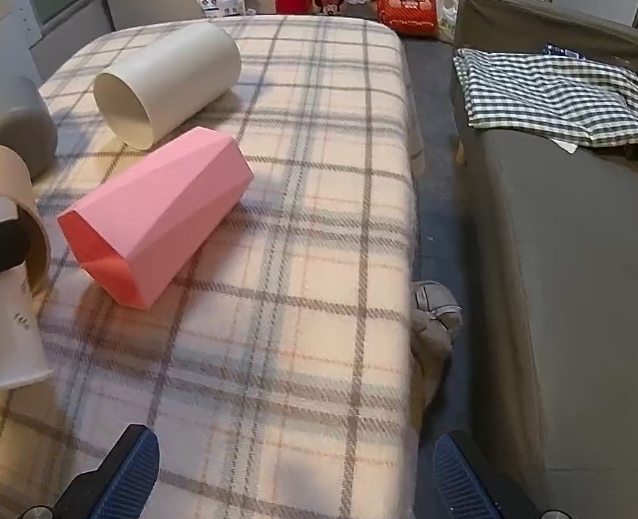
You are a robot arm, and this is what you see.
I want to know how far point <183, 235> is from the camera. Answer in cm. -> 19.7
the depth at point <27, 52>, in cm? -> 117.0
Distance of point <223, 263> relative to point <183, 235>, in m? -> 0.037
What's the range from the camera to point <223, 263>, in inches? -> 9.0
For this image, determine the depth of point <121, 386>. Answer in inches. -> 7.3
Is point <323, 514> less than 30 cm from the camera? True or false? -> true
